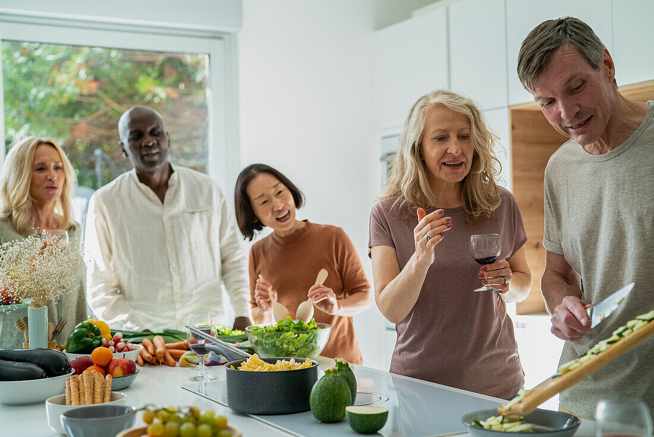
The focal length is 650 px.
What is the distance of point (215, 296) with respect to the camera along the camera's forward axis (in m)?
3.33

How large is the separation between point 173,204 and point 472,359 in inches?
74.4

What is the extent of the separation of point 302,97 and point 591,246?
10.2ft

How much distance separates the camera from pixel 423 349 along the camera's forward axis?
6.47 ft

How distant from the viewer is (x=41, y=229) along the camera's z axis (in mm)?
2908

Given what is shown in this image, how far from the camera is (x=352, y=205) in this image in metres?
4.70

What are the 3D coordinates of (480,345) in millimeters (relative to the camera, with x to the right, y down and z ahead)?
(462, 380, 1953)

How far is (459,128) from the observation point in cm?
202

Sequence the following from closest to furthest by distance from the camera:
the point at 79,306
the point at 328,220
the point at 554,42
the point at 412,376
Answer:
the point at 554,42 → the point at 412,376 → the point at 79,306 → the point at 328,220

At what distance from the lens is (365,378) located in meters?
1.90

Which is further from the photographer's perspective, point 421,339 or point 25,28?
point 25,28

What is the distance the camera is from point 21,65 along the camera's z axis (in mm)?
3846

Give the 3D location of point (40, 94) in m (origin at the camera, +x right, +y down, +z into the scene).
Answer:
(-1.73, -0.75, 3.92)

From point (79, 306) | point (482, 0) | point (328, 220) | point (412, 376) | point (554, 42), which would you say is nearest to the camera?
point (554, 42)

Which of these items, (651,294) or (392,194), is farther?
(392,194)

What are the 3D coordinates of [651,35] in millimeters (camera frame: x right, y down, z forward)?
(1443, -812, 2893)

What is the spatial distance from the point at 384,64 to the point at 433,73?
0.56 metres

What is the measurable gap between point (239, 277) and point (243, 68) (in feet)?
5.45

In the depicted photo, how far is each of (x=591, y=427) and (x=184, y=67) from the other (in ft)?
11.9

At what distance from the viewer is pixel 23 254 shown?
2.16 metres

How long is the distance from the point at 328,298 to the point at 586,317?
43.5 inches

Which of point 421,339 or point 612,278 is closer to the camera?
point 612,278

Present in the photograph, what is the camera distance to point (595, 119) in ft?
5.14
